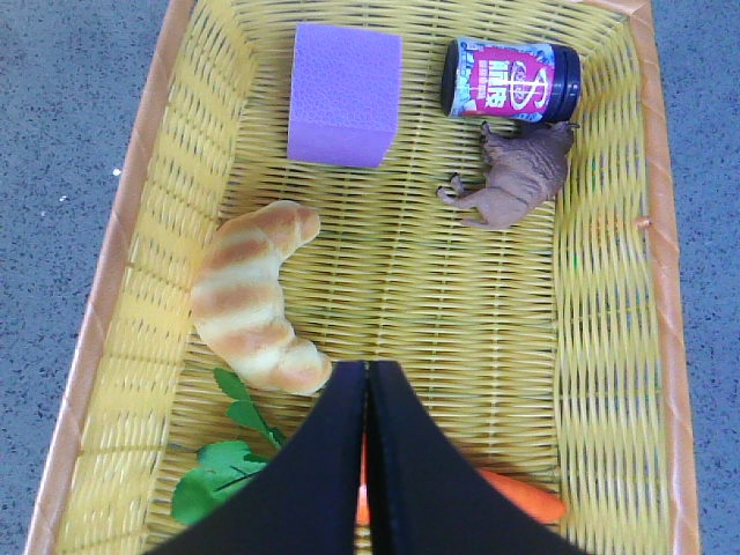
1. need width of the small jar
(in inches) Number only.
1.7
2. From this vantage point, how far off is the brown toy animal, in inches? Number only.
13.6
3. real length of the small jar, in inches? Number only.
3.3
